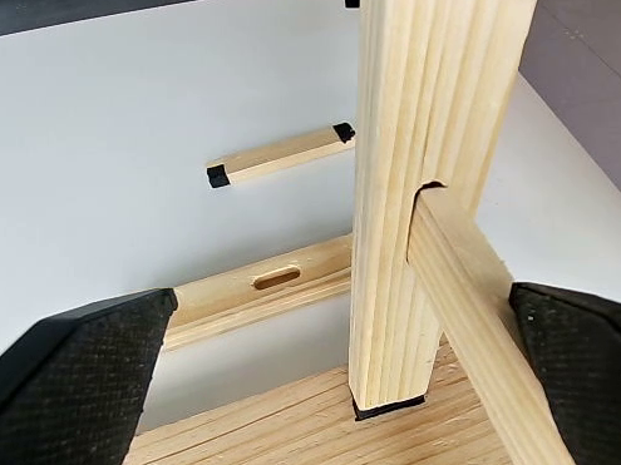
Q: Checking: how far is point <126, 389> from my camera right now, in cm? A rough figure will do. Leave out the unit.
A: 7
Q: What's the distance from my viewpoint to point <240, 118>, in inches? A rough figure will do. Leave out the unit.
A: 15
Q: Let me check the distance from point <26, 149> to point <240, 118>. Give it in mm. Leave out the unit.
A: 198
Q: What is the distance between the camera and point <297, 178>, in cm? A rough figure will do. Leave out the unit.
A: 32
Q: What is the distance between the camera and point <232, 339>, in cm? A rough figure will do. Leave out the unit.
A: 24
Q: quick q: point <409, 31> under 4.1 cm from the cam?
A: no
